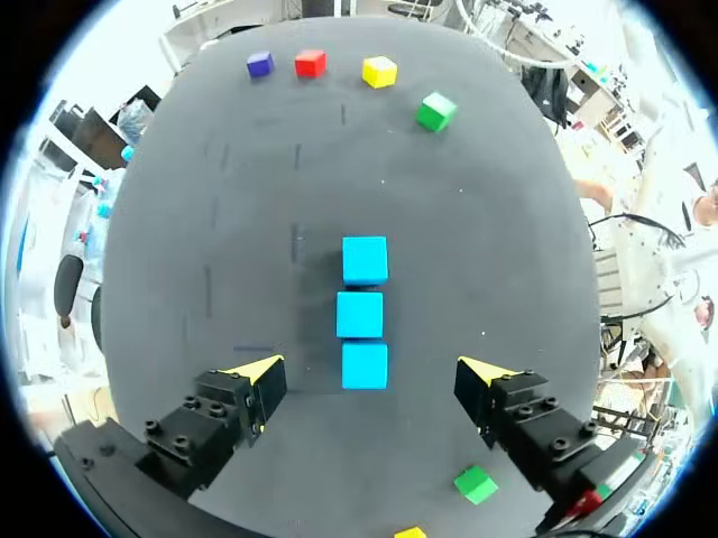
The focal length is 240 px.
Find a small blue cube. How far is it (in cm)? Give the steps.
Pixel: (365, 359)
Edges: (342, 365), (387, 365)
Apparent size = 387 - 342 = 45 px
Actual size ~ 3.0 cm
Distance from the camera = focal length * actual size / apparent size = 240 * 3.0 / 45 = 16.0 cm
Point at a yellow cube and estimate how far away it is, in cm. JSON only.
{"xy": [375, 75], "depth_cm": 20.8}
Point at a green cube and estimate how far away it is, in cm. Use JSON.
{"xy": [438, 111], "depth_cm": 19.1}
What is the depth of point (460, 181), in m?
0.211
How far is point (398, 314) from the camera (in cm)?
18.5
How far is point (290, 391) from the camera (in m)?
0.167
